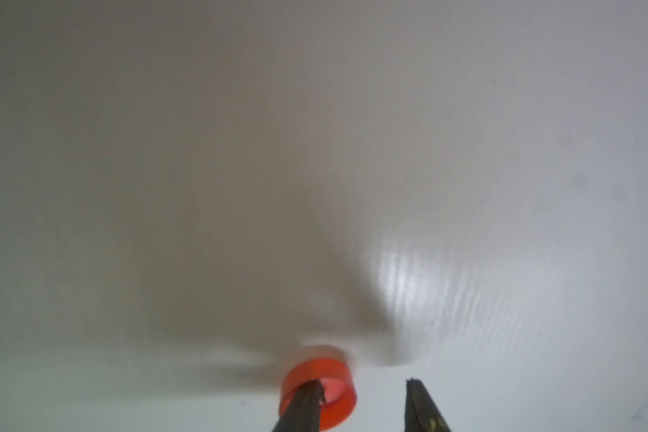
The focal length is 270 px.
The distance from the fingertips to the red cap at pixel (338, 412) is 1.3 cm.
